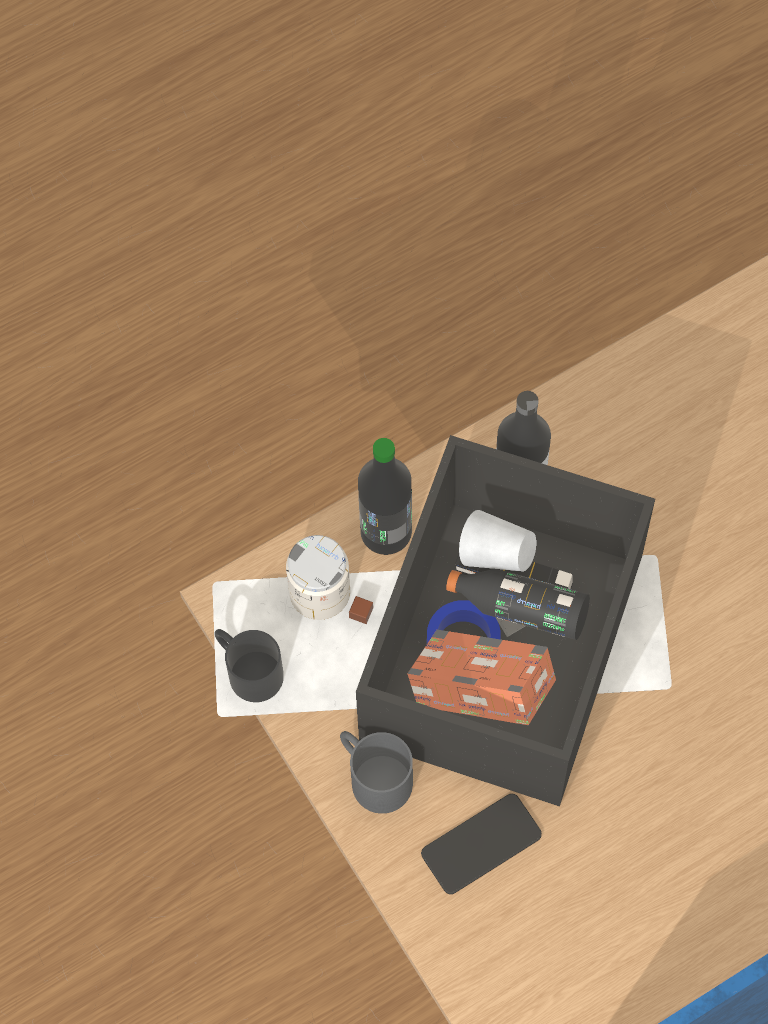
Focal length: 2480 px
How distant is the phone near (481,843) from the mug near (380,771)? A rough figure will do.
The mug near (380,771) and the phone near (481,843) are 0.2 meters apart.
Along the viewing direction, how far away is the block near (361,610)? A rough figure will do.
The image puts the block near (361,610) at a depth of 3.6 meters.
closer to camera: the jar near (318,577) or the spot at (752,189)?
Between the jar near (318,577) and the spot at (752,189), the one closer to the camera is the jar near (318,577).
Range to the phone near (481,843)? A rough figure will do.
From the lens, the phone near (481,843) is about 3.5 meters away.
From where this photo was taken, how far away is the mug near (380,771)? A rough figure will do.
Relative to the camera, the mug near (380,771) sits at a depth of 3.5 meters.
